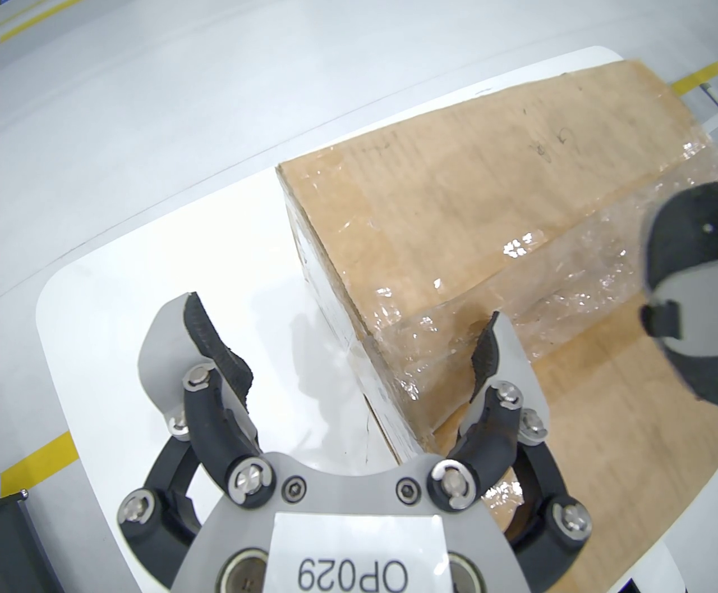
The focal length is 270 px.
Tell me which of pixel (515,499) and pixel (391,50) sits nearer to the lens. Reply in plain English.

That would be pixel (515,499).

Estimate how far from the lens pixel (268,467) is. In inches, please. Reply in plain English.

Its depth is about 2.3 inches.

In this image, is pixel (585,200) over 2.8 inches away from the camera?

yes

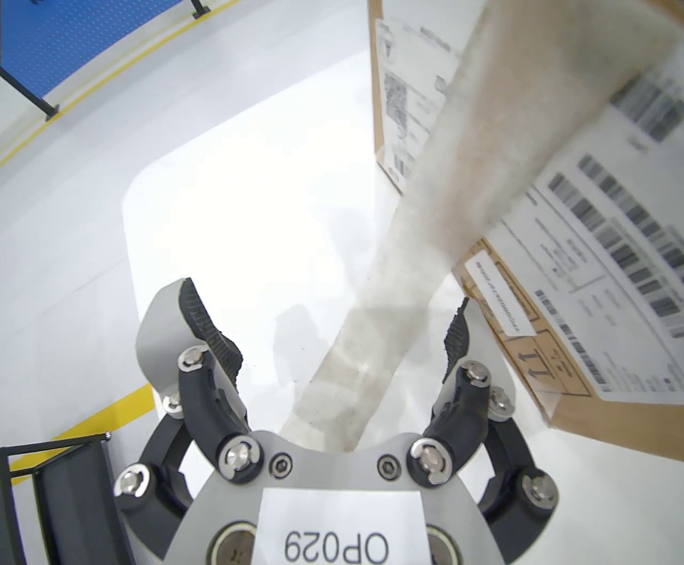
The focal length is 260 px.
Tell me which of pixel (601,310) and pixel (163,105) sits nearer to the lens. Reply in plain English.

That would be pixel (601,310).

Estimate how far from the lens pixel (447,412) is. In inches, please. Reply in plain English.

Its depth is about 3.0 inches.

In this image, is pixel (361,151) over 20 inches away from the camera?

no

